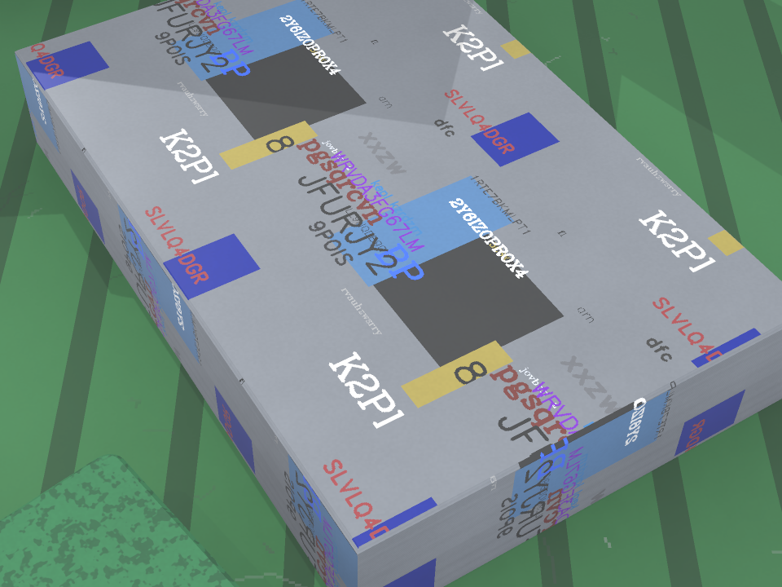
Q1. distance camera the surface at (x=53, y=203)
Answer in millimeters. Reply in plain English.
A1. Approximately 329mm.

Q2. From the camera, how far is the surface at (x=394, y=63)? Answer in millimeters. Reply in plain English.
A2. 319mm from the camera.

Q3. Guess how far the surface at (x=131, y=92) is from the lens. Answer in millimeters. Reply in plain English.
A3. It's 310mm away.

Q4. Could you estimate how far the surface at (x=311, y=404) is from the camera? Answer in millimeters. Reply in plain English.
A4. It's 249mm away.

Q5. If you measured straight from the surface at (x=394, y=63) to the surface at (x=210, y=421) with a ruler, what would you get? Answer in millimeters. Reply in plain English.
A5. ~99mm

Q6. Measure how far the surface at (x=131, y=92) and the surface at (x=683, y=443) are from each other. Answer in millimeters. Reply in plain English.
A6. It comes to 150mm.

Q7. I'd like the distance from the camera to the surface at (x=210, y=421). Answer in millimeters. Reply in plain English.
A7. Its depth is about 285mm.

